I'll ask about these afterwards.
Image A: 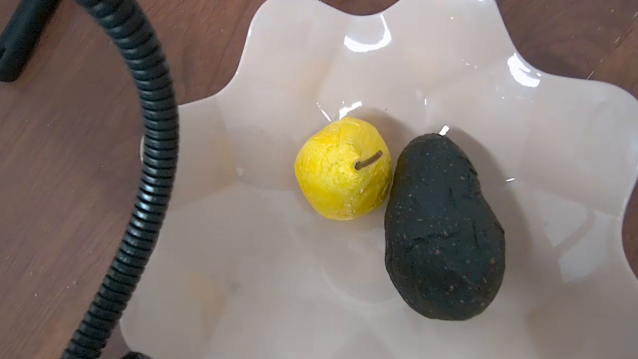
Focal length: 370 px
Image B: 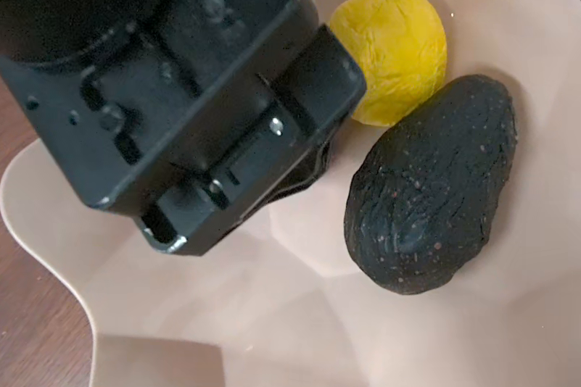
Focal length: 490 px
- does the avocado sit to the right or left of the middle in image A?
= right
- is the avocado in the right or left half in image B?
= right
